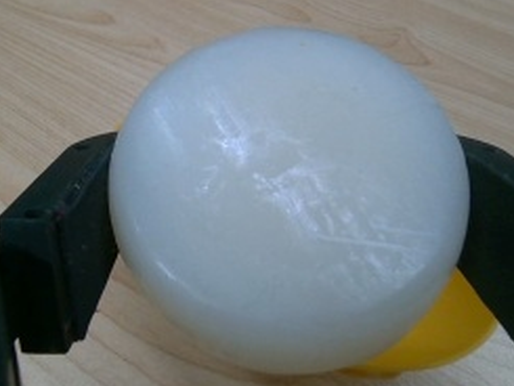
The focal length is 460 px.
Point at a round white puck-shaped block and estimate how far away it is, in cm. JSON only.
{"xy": [288, 185], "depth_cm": 7.2}
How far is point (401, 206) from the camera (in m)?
0.07
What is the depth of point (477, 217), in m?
0.09
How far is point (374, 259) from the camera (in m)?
0.07
